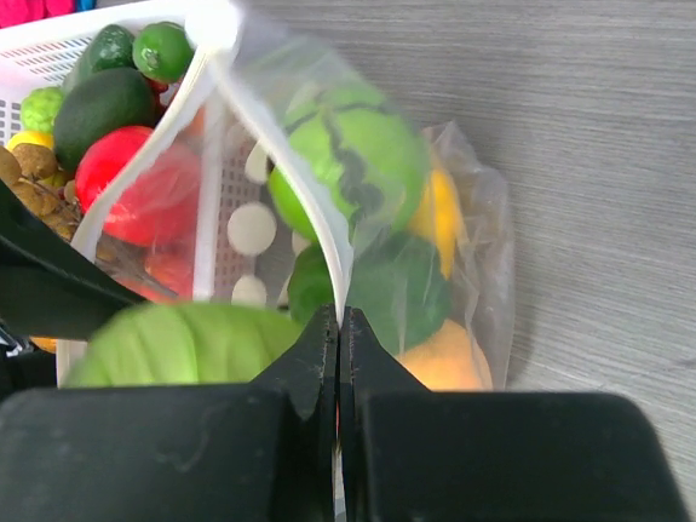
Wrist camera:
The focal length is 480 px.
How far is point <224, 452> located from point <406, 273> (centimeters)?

My estimate is 20.3 centimeters.

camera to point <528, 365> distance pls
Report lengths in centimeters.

It's 32.4 centimeters away.

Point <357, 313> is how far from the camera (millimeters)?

Its depth is about 134 millimeters.

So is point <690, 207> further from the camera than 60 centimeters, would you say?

no

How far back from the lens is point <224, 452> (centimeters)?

Approximately 3.2 centimeters.

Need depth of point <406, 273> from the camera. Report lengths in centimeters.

Maybe 23.1 centimeters.

